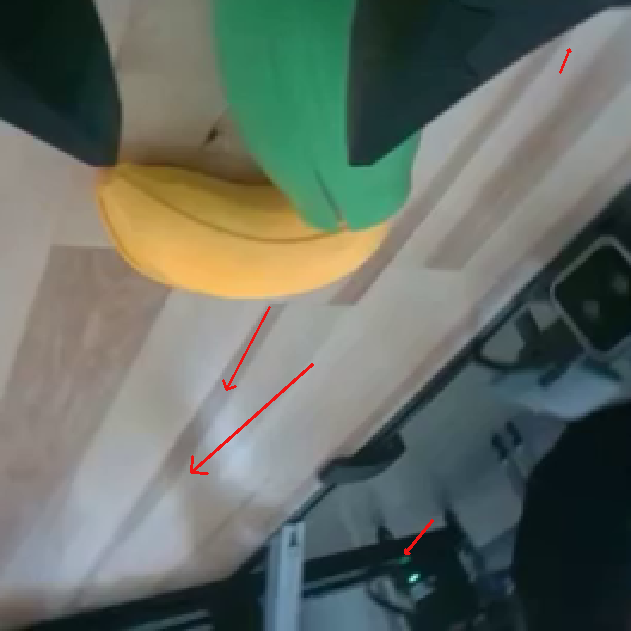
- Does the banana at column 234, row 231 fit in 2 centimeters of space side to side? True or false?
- false
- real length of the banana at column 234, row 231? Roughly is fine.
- approximately 8 centimeters
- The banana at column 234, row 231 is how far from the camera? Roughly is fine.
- approximately 19 centimeters
